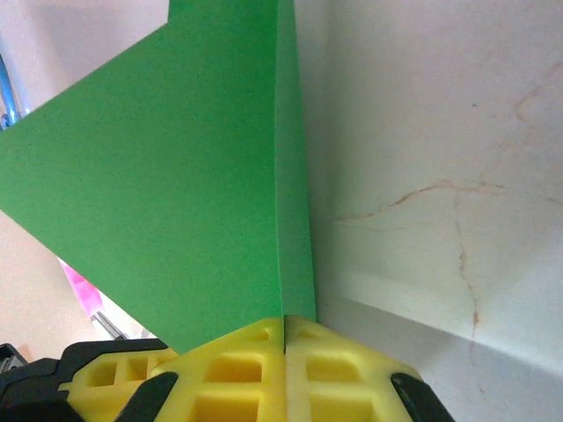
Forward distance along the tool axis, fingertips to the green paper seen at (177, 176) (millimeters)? About 34mm.
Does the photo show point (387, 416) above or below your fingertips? Below.
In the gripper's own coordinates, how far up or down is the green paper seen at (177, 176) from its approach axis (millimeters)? 33mm up.
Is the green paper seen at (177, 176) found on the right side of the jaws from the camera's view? no
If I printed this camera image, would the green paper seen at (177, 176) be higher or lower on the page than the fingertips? Higher.
